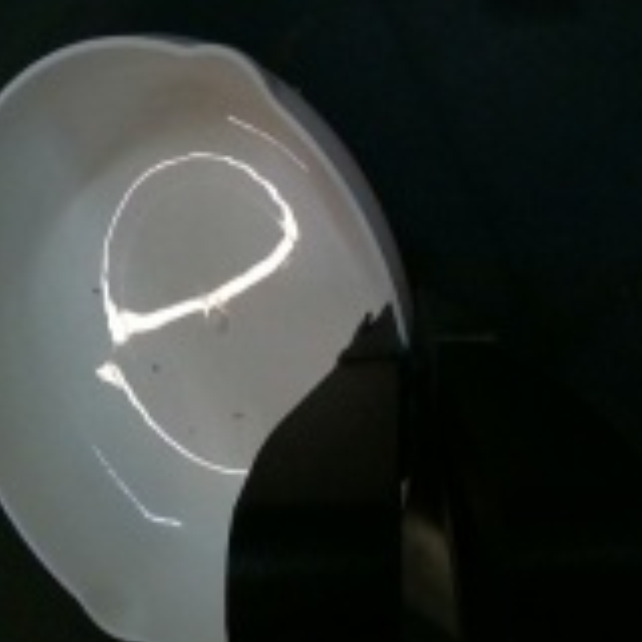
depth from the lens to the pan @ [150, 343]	6 inches
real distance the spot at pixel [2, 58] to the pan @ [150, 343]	3 inches
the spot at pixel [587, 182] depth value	6 inches
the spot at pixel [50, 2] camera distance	6 inches
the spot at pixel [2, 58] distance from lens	7 inches
